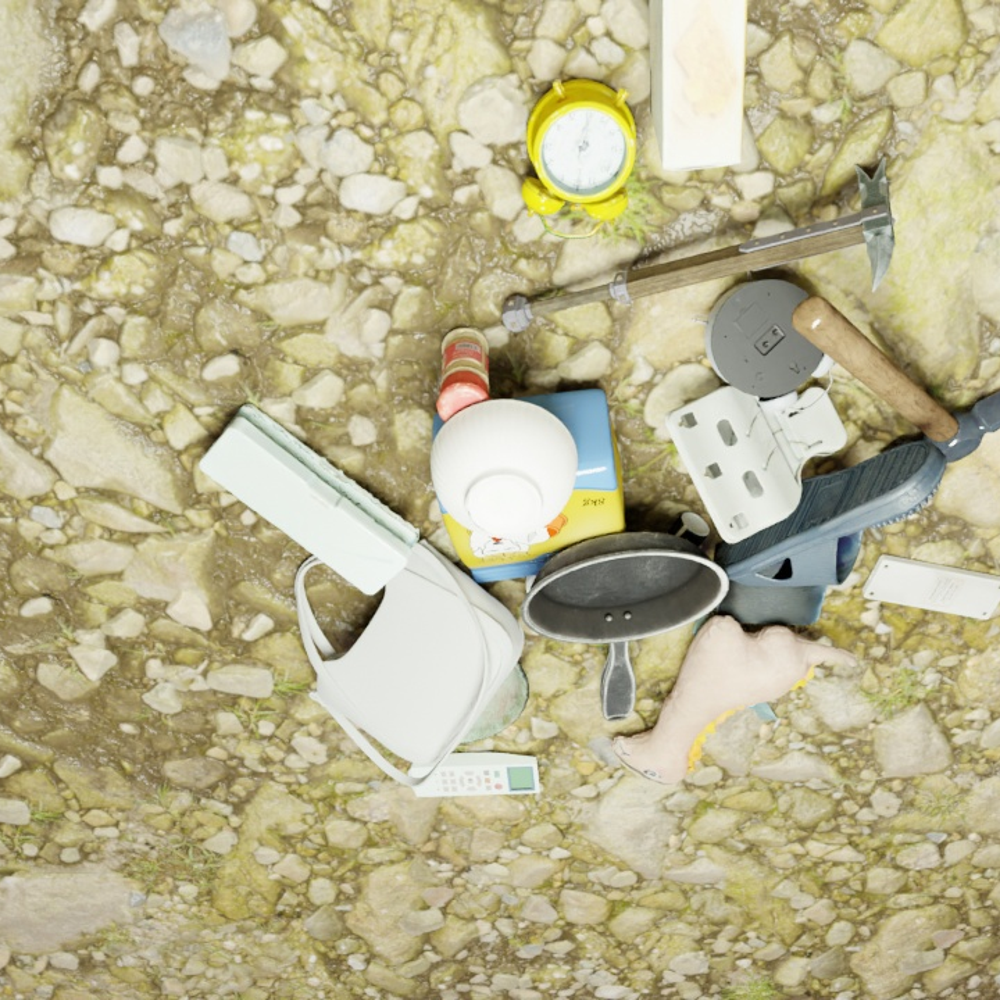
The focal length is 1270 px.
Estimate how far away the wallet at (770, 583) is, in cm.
124.0
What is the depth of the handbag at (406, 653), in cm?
120.5
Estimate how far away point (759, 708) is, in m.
1.315
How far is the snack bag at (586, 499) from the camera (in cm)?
114.0
